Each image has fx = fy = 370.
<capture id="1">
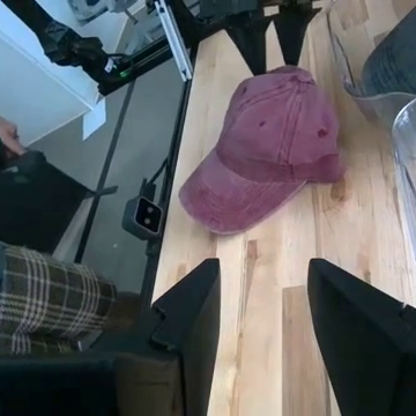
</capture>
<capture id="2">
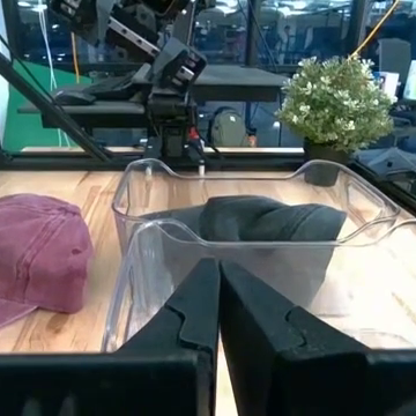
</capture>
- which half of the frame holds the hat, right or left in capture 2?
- Left.
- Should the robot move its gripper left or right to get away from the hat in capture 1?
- Left.
